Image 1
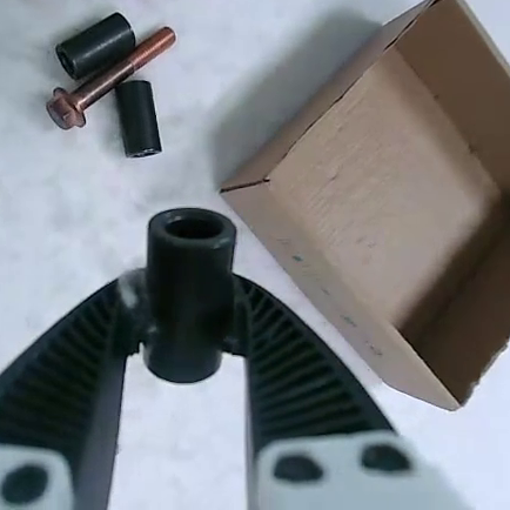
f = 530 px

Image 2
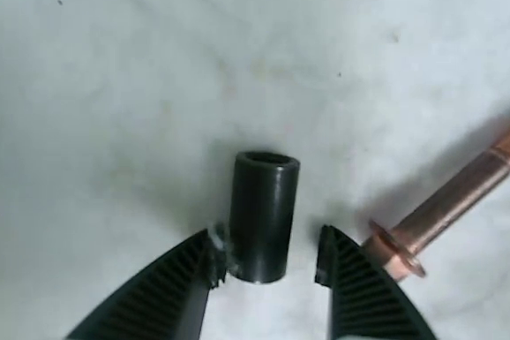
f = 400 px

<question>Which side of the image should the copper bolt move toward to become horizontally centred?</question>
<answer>left</answer>
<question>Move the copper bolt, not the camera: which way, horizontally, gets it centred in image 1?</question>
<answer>right</answer>
